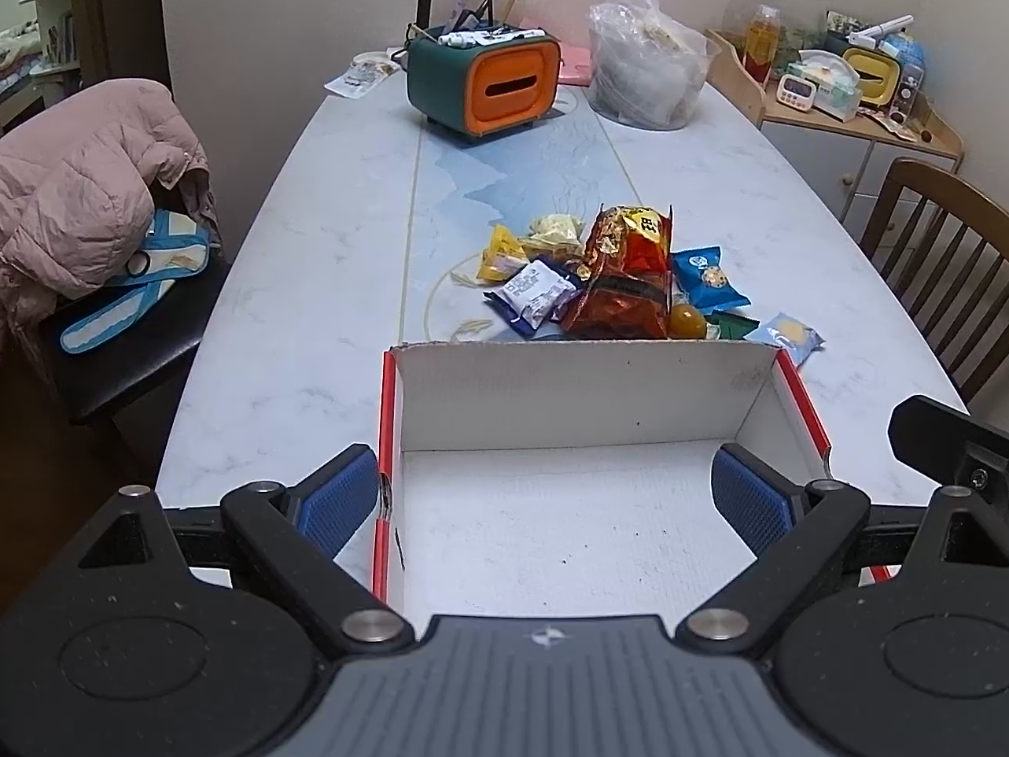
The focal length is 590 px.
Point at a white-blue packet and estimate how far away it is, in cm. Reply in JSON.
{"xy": [532, 289], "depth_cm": 56.6}
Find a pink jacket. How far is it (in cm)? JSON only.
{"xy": [64, 195], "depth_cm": 76.7}
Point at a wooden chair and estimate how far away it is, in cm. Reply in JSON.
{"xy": [962, 250], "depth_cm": 103.2}
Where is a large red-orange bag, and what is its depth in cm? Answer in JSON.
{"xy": [622, 275], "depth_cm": 54.0}
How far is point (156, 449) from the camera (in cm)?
105.3
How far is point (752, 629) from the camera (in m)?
0.058
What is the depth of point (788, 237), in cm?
74.5
